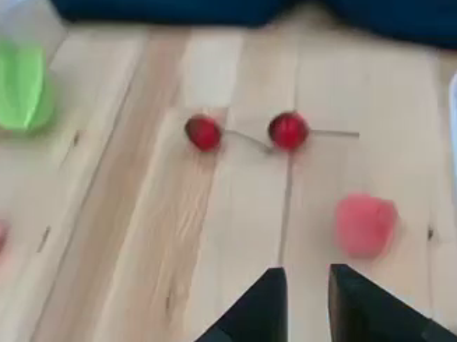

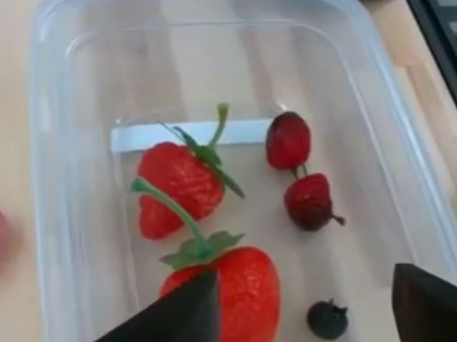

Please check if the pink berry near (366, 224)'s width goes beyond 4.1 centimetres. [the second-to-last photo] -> No
